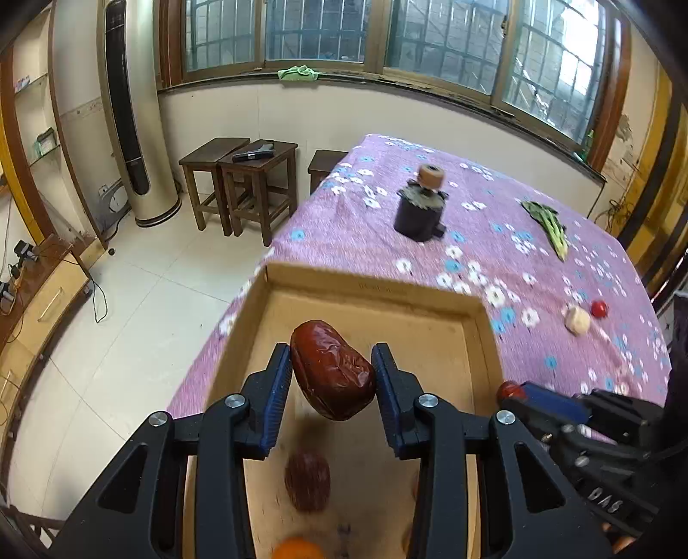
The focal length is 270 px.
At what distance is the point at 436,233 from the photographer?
1.053 feet

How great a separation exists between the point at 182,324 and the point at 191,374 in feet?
3.34

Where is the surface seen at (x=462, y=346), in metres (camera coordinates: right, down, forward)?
(0.124, 0.061, 0.224)

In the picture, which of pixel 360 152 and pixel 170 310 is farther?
pixel 170 310

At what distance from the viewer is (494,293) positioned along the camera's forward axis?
0.26 m

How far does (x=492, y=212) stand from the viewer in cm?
40.6

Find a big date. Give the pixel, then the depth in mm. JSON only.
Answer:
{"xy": [332, 372], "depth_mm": 100}

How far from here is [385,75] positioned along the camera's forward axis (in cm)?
100.2

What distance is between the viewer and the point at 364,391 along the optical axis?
98 mm

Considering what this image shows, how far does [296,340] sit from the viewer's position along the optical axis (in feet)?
0.38

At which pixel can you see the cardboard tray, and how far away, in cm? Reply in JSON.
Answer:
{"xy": [370, 293], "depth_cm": 22.6}

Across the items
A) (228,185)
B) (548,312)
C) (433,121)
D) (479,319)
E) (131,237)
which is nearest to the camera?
(479,319)

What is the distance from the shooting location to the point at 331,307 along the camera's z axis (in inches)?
9.19

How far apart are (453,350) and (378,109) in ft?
3.99

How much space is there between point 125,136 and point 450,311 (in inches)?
68.01

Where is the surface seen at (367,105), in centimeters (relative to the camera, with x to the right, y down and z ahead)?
(17.3, -83.8, 105.1)

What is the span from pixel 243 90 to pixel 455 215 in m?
1.38

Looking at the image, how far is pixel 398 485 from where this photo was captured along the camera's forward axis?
0.14 meters

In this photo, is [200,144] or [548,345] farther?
[200,144]
